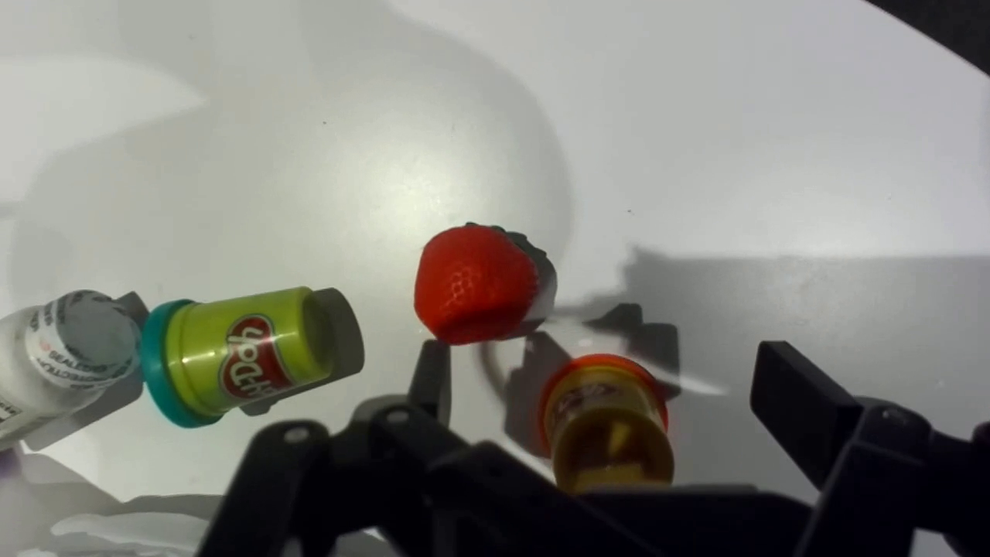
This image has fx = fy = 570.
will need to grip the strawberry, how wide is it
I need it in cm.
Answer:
About 4.4 cm
